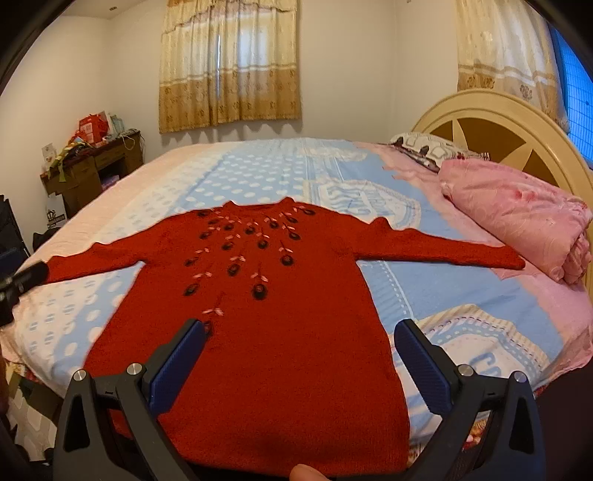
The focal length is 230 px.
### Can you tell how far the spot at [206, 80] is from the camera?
1604 mm

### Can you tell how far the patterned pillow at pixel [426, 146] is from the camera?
932 mm

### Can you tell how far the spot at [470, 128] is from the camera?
860 mm

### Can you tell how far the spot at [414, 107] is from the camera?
1453 mm

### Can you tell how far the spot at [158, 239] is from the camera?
414 mm

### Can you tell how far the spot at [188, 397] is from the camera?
163 mm

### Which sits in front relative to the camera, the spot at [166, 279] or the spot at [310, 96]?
The spot at [166, 279]

